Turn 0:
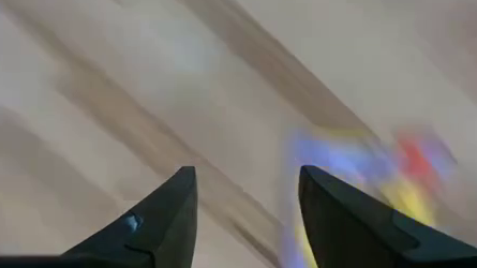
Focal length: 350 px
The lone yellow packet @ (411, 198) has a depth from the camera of 0.193 m.
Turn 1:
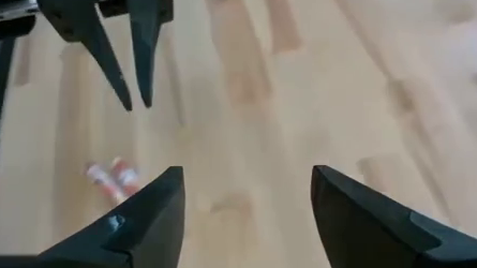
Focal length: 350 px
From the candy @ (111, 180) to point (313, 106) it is 0.184 m.
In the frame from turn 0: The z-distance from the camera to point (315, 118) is 0.189 m.
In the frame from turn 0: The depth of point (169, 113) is 0.195 m.
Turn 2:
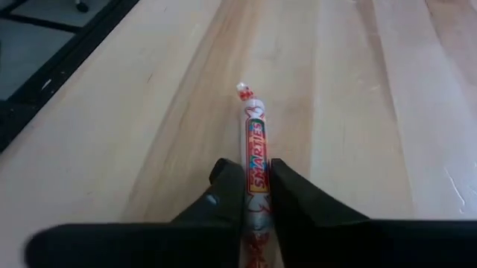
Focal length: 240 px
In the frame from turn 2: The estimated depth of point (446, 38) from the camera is 0.130 m.
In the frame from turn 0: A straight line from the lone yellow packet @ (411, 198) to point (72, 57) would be 0.204 m long.
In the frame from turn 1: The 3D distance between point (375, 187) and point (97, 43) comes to 0.220 m.
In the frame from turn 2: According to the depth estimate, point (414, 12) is 0.143 m from the camera.
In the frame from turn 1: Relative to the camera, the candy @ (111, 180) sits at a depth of 0.289 m.
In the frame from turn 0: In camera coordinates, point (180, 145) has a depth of 0.198 m.
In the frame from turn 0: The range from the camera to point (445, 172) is 0.188 m.
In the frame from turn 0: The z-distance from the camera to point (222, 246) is 0.209 m.
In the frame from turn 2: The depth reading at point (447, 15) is 0.142 m.
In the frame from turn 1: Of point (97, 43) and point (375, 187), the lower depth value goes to point (97, 43).
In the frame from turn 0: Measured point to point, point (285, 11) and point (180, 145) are 0.092 m apart.
